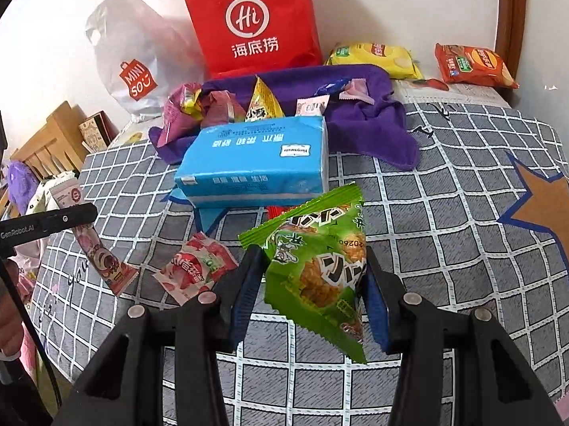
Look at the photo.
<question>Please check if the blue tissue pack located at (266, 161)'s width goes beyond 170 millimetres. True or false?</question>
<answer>False</answer>
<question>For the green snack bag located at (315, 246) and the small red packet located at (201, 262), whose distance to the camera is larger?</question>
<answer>The small red packet</answer>
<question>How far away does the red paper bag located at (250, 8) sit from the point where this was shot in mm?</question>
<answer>341 millimetres</answer>
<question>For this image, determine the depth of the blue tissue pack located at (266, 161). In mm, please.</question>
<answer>218 millimetres</answer>
